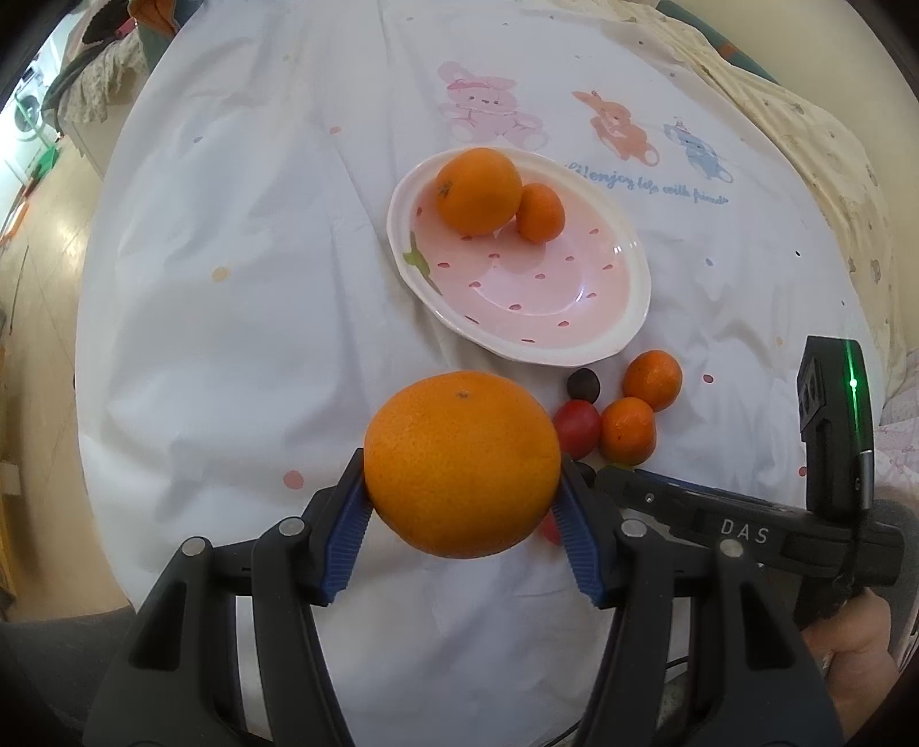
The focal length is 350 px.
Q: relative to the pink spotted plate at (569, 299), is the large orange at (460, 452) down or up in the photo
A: down
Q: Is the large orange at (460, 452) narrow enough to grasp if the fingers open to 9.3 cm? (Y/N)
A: Y.
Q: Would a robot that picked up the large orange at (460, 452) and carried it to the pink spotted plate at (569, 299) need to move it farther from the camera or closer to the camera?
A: farther
